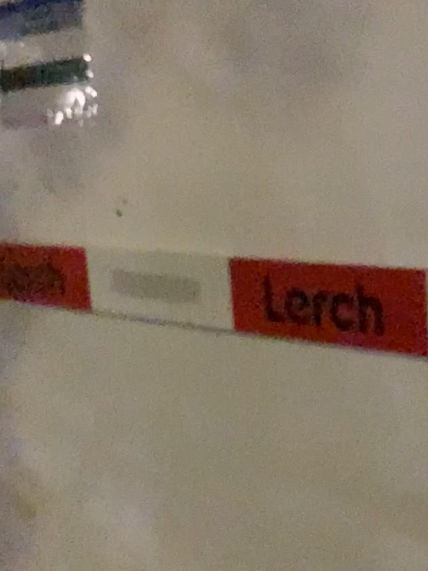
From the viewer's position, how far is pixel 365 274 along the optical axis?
74.7 inches

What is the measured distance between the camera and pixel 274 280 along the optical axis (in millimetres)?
2077

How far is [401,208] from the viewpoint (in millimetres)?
1826

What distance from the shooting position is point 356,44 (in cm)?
186

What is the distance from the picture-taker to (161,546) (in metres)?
2.53

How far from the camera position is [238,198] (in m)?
2.15

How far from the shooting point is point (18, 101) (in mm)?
2711

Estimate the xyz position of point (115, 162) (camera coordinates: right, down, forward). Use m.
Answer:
(-0.21, -0.27, 2.44)

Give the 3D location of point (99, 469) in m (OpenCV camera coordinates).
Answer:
(-0.28, 0.45, 2.69)

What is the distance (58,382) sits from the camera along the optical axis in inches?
109

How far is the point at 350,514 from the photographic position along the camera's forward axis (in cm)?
203

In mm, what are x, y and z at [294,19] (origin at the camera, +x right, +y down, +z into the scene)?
(143, -473, 1962)
